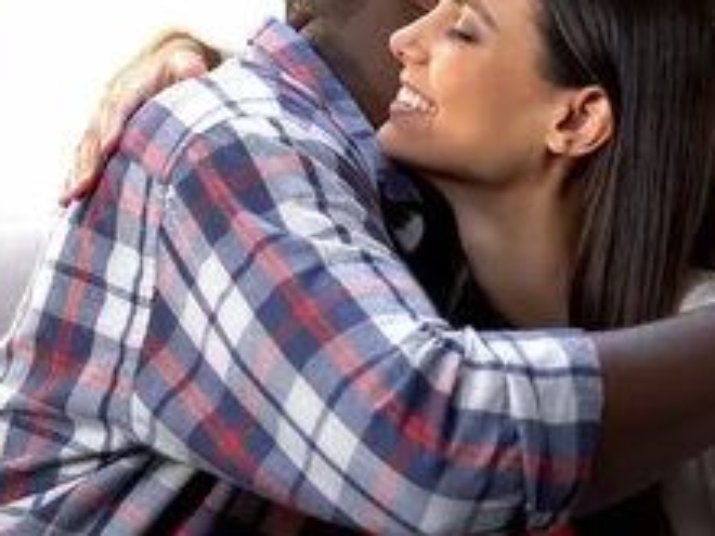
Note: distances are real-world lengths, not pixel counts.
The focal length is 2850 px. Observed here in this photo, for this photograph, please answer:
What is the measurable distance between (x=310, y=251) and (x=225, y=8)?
347 centimetres

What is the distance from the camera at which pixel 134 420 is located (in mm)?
1758

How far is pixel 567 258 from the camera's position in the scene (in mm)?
1850

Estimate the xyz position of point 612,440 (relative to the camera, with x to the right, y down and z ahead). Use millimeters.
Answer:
(143, 97, 1598)

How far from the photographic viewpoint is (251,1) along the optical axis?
506 centimetres

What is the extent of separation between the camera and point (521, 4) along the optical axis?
1.83 metres

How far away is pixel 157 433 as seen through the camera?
1.74 m

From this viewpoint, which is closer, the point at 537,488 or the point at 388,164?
the point at 537,488

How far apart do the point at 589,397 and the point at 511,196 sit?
0.30 meters

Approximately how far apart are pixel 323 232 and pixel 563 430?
0.20 m

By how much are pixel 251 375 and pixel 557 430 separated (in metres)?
0.19

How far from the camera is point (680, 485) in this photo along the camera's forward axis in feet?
6.04

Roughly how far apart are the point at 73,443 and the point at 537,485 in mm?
373

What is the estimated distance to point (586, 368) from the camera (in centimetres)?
159

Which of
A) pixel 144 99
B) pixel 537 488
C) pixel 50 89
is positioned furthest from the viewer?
pixel 50 89

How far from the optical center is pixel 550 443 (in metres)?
1.57

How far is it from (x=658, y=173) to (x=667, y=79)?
6cm

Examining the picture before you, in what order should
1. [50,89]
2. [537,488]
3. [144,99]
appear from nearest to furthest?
[537,488] < [144,99] < [50,89]

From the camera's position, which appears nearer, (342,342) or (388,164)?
(342,342)

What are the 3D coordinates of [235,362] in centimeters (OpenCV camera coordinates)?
(-7, 5, 166)

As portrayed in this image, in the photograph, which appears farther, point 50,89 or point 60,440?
point 50,89

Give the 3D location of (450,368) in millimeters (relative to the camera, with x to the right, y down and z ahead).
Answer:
(51, 56, 1578)

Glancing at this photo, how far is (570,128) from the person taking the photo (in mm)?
1819
